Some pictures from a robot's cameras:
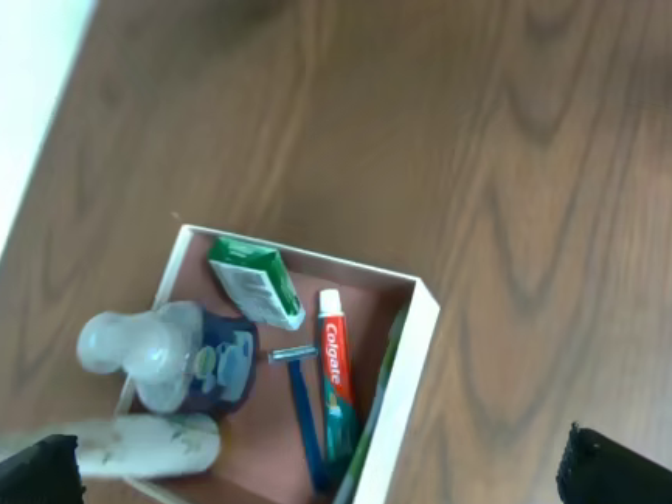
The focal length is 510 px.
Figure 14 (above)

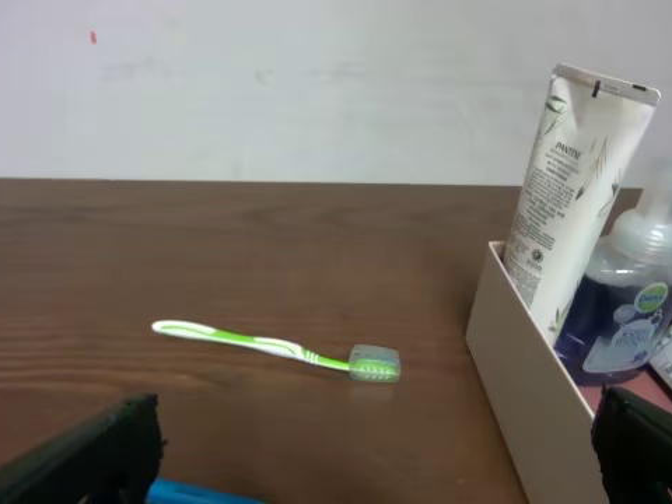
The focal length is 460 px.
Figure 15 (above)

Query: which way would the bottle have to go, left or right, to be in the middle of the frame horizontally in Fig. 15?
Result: left
